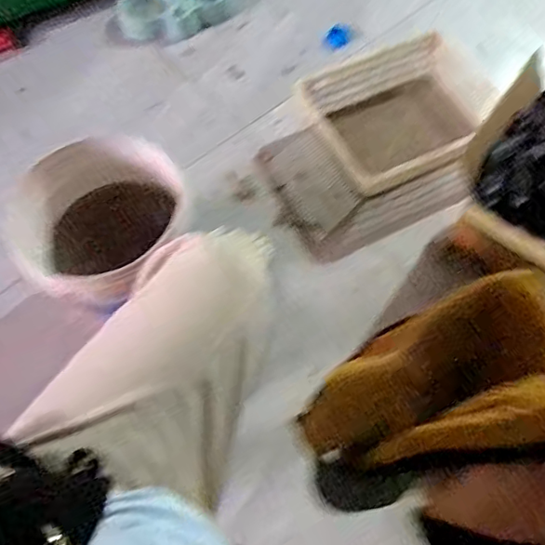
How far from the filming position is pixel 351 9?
1662 mm

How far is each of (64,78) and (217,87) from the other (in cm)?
36.4

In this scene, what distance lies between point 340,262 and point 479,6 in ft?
2.883

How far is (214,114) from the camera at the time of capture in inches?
50.64

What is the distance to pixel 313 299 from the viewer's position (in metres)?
1.049

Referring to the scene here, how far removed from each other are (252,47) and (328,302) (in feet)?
2.320

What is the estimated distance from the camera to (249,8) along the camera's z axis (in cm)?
139.5

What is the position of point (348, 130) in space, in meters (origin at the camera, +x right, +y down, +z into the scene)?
(0.173, -0.326, 1.190)

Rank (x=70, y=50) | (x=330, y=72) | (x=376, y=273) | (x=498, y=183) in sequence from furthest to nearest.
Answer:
1. (x=70, y=50)
2. (x=330, y=72)
3. (x=376, y=273)
4. (x=498, y=183)

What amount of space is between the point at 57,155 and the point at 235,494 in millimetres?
596

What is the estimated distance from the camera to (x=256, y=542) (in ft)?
2.925

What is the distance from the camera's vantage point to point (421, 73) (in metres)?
1.203

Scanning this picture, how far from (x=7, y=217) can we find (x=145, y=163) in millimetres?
477

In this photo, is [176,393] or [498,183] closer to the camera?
[176,393]

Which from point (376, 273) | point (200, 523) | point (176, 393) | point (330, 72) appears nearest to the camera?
point (200, 523)

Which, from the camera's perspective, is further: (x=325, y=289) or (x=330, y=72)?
(x=330, y=72)

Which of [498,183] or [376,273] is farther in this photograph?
[376,273]

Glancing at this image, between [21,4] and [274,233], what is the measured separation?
905mm

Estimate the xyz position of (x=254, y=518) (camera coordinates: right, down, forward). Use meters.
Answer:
(-0.024, 0.378, 0.888)

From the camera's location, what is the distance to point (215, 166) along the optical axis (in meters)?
1.220

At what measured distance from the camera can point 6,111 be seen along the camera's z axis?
1.299 m

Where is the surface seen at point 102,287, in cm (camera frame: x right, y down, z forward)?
(-24.0, 1.8, 80.4)

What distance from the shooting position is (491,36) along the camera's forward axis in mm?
1327
